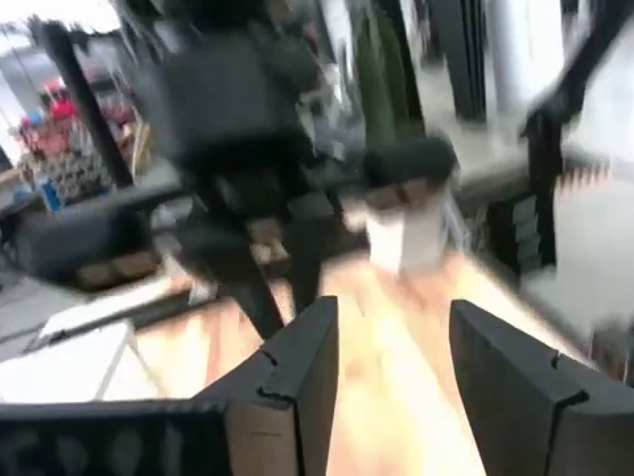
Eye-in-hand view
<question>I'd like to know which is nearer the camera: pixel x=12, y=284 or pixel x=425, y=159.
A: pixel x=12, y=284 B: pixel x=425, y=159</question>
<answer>B</answer>
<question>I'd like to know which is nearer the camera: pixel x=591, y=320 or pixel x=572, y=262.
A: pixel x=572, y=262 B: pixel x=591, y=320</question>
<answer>B</answer>
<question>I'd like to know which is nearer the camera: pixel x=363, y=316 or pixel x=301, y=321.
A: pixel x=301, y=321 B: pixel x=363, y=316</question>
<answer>A</answer>
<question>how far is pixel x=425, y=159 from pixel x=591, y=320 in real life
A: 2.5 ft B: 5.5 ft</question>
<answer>B</answer>
